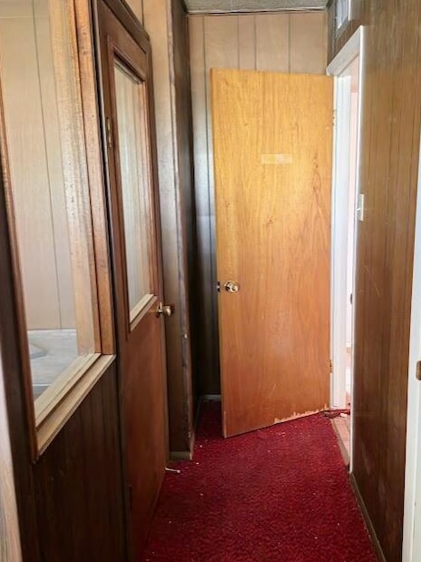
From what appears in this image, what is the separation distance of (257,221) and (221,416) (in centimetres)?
119

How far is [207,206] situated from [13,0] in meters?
1.62

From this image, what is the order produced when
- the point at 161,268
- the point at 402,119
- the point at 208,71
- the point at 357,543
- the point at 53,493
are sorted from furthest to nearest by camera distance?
the point at 208,71
the point at 161,268
the point at 357,543
the point at 402,119
the point at 53,493

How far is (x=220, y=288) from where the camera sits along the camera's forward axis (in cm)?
275

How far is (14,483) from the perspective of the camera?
91 centimetres

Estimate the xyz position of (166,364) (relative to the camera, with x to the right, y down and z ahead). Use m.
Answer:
(-0.23, 0.44, 2.57)

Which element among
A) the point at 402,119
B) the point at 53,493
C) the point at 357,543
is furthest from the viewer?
the point at 357,543

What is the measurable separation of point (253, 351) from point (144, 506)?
1111 mm

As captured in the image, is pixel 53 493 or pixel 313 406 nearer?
pixel 53 493

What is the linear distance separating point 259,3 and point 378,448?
2430mm

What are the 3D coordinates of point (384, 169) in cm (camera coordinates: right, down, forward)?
(62, -40, 174)

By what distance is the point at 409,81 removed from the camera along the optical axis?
147 centimetres

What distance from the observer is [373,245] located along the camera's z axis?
189cm

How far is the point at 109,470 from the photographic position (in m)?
1.55

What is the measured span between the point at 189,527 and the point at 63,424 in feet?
4.01

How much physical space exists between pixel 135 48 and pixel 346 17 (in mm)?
1079

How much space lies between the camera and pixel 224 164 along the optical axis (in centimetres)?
269

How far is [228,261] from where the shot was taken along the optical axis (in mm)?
2737

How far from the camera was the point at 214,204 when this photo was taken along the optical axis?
290 cm

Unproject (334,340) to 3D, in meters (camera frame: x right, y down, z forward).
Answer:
(0.77, 0.36, 3.01)

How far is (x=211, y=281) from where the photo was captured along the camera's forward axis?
10.6 feet

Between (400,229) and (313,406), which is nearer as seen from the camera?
(400,229)

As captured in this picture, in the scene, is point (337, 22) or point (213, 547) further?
point (337, 22)
